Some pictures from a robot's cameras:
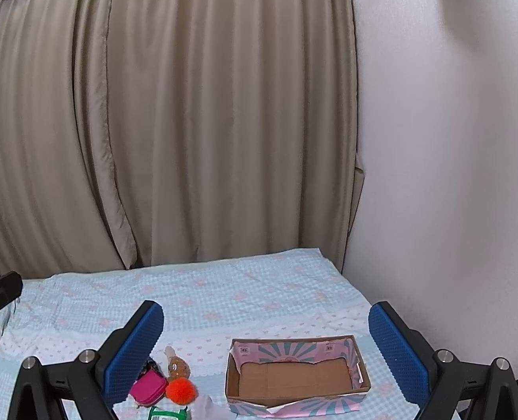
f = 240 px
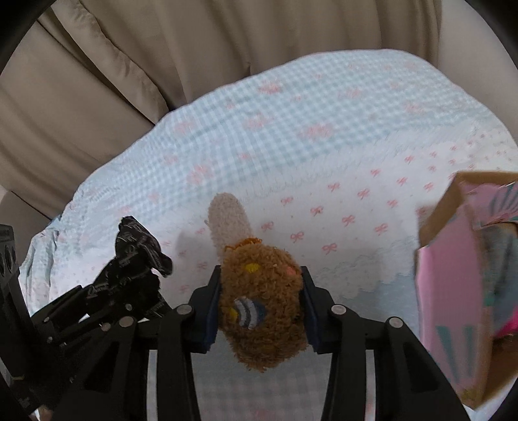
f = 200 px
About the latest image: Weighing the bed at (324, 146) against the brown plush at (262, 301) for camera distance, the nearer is the brown plush.
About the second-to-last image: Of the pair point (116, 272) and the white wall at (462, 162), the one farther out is point (116, 272).
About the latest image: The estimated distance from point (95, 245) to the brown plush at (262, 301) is 0.458 m.
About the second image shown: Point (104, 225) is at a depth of 0.360 m.
